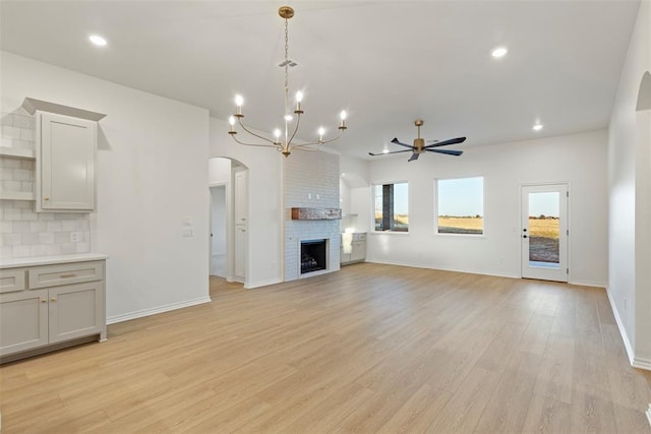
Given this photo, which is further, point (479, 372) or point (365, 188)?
point (365, 188)

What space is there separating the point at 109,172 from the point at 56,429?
115 inches

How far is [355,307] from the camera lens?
4672 mm

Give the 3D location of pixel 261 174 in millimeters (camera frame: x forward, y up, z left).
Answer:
(6199, 846, 1259)

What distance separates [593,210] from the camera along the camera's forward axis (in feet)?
19.9

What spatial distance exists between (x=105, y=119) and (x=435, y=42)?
396 centimetres

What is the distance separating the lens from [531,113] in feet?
16.6

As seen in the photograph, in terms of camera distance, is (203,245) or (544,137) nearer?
(203,245)

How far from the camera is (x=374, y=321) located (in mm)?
4043

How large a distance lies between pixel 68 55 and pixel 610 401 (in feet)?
19.1

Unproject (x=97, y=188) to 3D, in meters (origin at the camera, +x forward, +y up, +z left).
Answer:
(3.75, 0.34, 2.74)

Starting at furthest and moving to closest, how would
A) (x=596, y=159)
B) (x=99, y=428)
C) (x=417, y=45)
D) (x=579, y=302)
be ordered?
1. (x=596, y=159)
2. (x=579, y=302)
3. (x=417, y=45)
4. (x=99, y=428)

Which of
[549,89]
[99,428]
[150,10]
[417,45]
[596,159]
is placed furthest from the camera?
[596,159]

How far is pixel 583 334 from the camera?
3.59m

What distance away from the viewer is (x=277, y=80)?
3.89m

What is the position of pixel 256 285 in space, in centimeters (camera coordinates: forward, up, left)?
(602, -131, 132)

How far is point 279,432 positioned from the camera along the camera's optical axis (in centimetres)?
196

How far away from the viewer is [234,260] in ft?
21.9

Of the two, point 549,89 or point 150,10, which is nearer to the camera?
point 150,10

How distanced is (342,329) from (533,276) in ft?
17.1

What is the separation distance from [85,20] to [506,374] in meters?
4.77

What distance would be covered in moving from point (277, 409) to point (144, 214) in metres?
3.28

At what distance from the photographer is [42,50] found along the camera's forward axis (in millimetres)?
3234
